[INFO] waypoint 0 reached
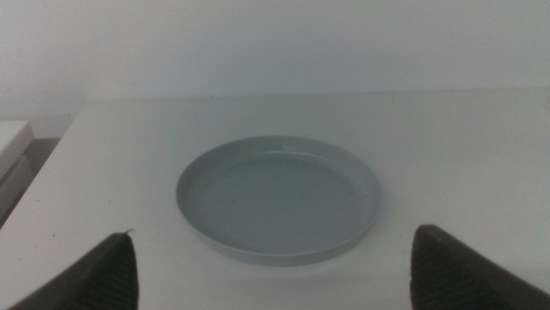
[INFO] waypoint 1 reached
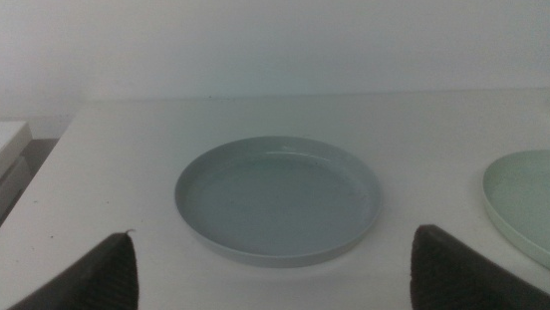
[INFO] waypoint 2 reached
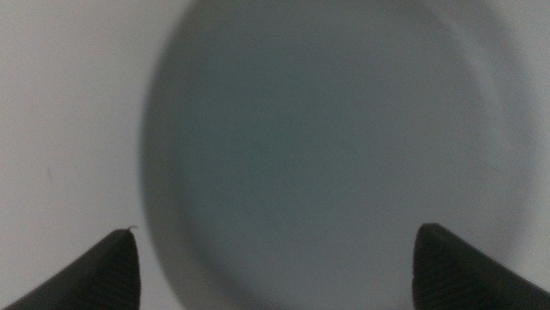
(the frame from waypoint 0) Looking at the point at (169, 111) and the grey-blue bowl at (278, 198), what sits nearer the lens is the grey-blue bowl at (278, 198).
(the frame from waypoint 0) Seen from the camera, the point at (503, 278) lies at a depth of 90 millimetres.
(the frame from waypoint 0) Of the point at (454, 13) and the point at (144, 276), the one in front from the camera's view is the point at (144, 276).
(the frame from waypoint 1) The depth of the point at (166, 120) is 568 millimetres.
